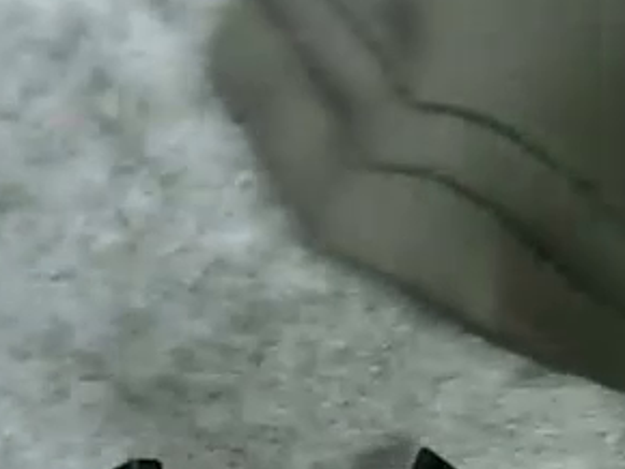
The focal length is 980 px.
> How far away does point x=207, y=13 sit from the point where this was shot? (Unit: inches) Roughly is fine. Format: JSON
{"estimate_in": 4}
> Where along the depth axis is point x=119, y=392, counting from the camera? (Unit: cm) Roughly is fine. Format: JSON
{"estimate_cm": 11}
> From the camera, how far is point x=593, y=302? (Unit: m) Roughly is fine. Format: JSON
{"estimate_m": 0.09}
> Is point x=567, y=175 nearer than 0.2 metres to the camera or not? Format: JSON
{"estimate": true}
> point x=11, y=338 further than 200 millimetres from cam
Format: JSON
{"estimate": false}
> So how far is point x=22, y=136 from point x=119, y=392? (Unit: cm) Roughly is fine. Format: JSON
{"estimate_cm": 3}
